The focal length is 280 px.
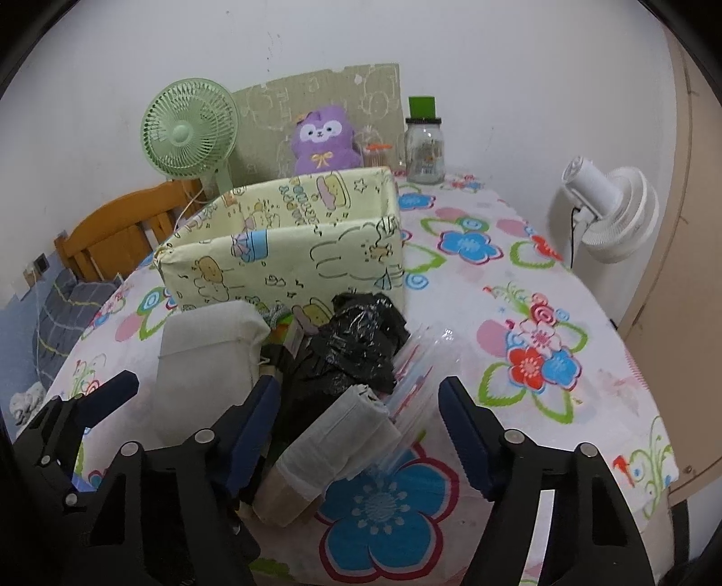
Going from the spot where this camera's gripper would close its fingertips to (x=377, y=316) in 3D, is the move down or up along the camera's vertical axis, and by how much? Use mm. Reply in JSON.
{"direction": "up", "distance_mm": 32}

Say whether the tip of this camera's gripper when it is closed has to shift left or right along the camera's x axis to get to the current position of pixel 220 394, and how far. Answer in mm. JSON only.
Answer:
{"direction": "left", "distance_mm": 76}

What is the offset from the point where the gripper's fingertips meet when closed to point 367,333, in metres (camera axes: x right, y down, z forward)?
(0.004, -0.022, 0.037)

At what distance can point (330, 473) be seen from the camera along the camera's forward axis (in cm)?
11.6

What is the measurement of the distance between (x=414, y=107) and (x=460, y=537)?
610mm

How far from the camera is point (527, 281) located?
0.836ft

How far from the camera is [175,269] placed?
184 mm

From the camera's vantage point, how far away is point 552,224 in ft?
2.244

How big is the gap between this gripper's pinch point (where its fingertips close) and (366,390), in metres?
0.007

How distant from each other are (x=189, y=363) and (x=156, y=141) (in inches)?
20.46

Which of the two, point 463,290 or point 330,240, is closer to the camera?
point 330,240

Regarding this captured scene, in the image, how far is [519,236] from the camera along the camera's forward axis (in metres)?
0.329

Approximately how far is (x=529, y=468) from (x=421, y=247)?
0.961ft

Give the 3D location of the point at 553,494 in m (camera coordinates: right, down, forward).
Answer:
(0.117, 0.111, 0.107)

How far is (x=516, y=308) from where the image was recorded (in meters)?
0.228

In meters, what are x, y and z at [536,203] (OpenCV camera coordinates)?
(0.520, -0.307, 0.649)

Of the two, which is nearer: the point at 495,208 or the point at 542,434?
the point at 542,434

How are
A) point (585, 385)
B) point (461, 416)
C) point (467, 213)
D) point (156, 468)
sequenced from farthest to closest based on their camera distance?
point (467, 213), point (585, 385), point (461, 416), point (156, 468)

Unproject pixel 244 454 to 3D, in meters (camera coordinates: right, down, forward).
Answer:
(-0.036, 0.046, 0.074)

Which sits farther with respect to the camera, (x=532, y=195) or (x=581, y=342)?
(x=532, y=195)

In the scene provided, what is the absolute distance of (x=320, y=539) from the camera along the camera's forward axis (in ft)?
0.372

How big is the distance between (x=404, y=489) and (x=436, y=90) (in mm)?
732

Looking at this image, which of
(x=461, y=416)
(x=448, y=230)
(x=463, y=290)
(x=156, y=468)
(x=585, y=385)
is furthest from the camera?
(x=448, y=230)

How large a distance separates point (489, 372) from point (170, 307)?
36.2 cm

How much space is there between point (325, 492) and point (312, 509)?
0.013 meters

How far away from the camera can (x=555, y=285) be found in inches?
9.66

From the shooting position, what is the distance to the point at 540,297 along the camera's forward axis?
235 mm
